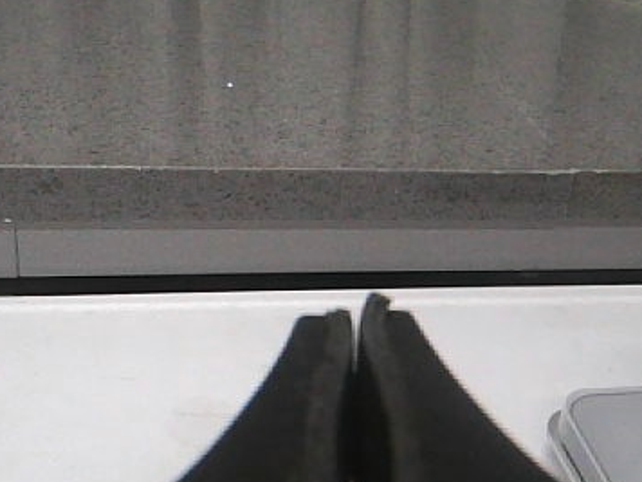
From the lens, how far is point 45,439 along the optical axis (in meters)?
0.489

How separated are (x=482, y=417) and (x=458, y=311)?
20.94 inches

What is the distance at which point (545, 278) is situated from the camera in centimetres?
66.0

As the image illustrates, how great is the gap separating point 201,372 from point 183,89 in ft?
0.814

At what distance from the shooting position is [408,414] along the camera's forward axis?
91 millimetres

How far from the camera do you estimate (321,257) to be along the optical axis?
2.049ft

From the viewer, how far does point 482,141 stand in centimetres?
63.4

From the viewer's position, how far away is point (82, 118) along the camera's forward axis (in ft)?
2.053

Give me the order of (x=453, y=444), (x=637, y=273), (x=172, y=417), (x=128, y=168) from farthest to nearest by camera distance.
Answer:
(x=637, y=273) > (x=128, y=168) > (x=172, y=417) > (x=453, y=444)

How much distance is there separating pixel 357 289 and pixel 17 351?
0.756ft

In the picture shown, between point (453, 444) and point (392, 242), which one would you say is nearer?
point (453, 444)

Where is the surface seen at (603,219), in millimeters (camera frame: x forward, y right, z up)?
(623, 200, 15)

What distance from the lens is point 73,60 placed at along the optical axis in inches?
28.84

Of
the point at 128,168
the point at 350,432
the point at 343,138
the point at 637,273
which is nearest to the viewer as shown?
the point at 350,432

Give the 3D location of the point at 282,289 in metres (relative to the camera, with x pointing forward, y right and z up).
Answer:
(0.633, -0.027, -0.034)

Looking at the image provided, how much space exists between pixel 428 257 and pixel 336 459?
55.4 cm

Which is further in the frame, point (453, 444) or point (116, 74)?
point (116, 74)

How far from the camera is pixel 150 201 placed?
0.572 m

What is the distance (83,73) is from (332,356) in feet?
2.117

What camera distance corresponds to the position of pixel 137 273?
613mm

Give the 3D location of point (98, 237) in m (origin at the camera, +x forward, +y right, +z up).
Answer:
(0.594, -0.147, 0.003)
